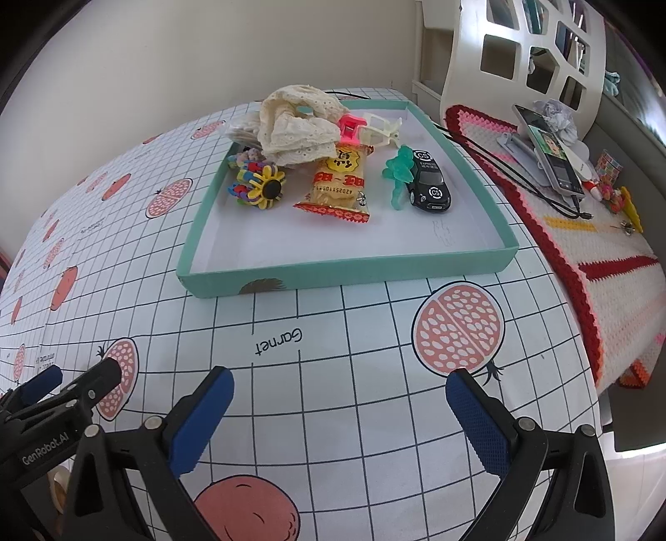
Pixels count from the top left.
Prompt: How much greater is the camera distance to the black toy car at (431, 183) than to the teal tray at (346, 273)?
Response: Something like 3.3 centimeters.

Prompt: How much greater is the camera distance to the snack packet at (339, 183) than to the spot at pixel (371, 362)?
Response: Something like 4.2 centimeters.

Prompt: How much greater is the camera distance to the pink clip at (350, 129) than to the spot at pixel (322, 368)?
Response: Something like 7.2 centimeters.

